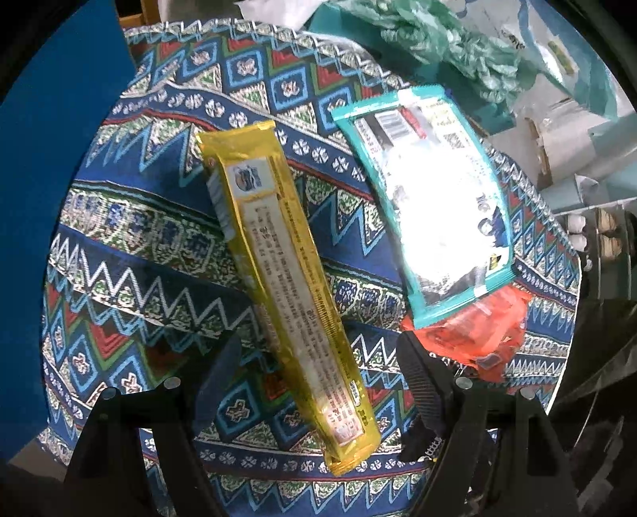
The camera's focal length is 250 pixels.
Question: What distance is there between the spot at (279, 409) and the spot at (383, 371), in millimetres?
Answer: ~77 millimetres

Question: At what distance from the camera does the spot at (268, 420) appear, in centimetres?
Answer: ~13.0 centimetres

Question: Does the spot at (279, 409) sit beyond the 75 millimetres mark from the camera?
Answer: yes

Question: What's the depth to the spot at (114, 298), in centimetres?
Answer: ~9.5 centimetres

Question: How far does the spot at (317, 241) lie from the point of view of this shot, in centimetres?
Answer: ~14.5 centimetres

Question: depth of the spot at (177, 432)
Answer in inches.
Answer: ~1.8 inches

